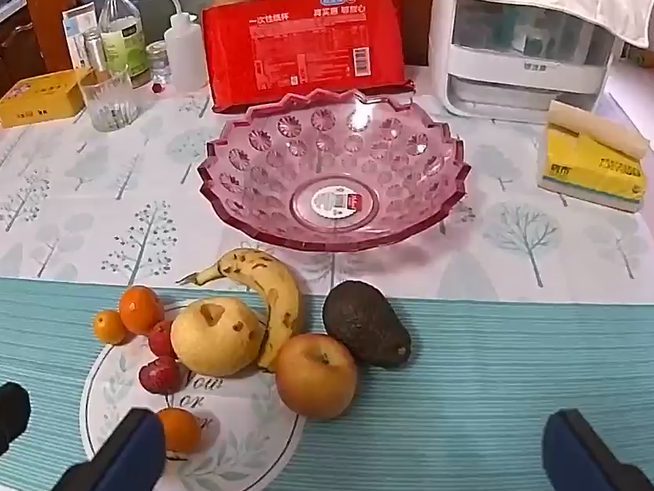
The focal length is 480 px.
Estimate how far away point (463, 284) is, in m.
0.46
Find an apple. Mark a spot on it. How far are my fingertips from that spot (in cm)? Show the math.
Where the fingertips would meet: at (358, 408), depth ≈ 12.9 cm
Apple: at (314, 368), depth ≈ 33.9 cm
Ahead = object depth - fingertip depth = 33.9 - 12.9 = 21.0 cm
Right of the fingertips ≈ -2.9 cm
Down from the fingertips ≈ 3.0 cm
Total distance = sqrt(ahead^2 + right^2 + down^2) = sqrt(21.0^2 + (-2.9)^2 + 3.0^2) = 21.4 cm
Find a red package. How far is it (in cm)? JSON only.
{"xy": [271, 48], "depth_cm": 60.6}
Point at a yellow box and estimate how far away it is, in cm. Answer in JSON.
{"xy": [43, 98], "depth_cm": 65.7}
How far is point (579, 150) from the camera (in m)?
0.52
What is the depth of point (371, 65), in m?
0.65
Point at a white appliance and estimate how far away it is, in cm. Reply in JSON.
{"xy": [533, 9], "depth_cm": 52.5}
